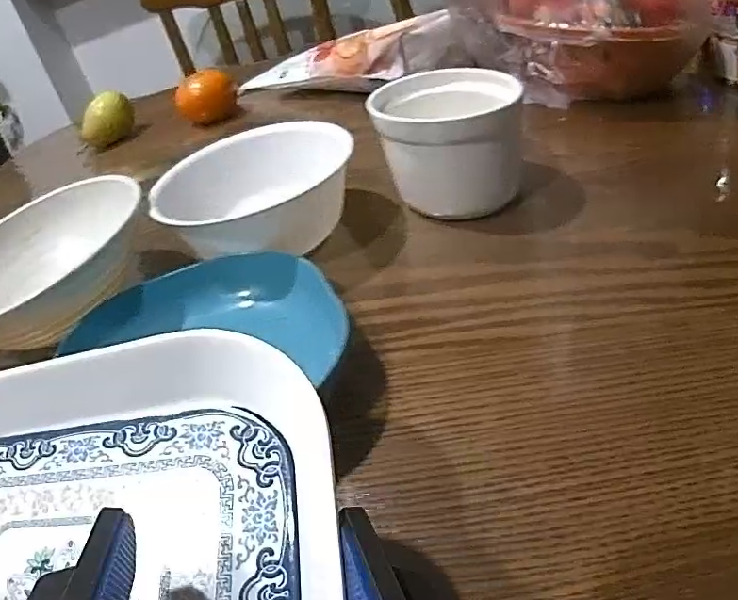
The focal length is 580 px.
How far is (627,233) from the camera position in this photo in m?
0.278

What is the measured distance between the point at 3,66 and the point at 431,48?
1322mm

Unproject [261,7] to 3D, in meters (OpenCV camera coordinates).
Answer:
(-0.218, -0.712, 1.261)

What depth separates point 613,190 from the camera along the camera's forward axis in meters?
0.311

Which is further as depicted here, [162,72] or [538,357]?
[162,72]

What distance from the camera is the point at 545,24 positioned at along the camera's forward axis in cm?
37.6

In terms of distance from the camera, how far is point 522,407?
20.5 centimetres

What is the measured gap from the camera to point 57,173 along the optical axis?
0.554m

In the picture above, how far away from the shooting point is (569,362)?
21.8cm

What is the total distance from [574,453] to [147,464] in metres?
0.138

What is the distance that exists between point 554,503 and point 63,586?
0.148 meters

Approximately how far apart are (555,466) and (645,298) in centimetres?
10.0

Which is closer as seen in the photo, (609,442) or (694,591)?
(694,591)

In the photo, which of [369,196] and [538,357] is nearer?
[538,357]

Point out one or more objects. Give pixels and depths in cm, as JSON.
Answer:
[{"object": "blue dish", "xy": [234, 303], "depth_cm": 27.9}]

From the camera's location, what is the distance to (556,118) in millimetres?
399

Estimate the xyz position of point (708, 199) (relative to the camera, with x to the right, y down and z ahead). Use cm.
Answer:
(19.9, -6.2, 29.2)

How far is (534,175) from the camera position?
337 millimetres
